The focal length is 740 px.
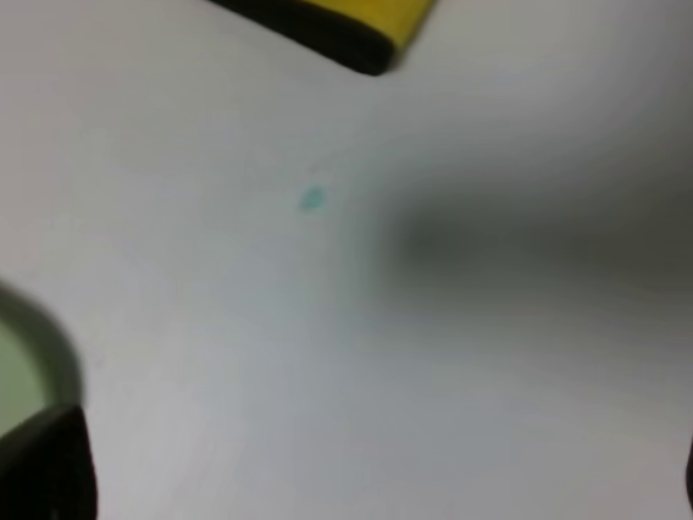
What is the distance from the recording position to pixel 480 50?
21.2 centimetres

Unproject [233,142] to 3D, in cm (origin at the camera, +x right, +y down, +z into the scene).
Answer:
(-3.3, -3.4, 21.6)

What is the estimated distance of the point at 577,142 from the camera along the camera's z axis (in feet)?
0.697

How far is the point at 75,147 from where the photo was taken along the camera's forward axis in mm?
218

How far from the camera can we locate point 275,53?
0.215 metres

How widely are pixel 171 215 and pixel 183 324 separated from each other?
0.105ft

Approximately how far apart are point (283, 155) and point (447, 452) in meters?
0.098

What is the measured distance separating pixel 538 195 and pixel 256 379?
9.8cm

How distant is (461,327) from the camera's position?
21.5cm

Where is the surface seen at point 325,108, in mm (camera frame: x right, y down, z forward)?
(-6, -44, 215)

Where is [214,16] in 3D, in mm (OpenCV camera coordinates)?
(-38, -70, 216)

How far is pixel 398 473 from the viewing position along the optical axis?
0.216 meters

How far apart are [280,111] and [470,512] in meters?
0.128

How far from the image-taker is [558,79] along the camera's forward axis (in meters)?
0.212

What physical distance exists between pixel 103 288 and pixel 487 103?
12.4 cm

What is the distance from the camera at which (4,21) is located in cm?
21.7

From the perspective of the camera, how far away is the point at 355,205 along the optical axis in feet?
0.707

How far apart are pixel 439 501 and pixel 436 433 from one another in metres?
0.020
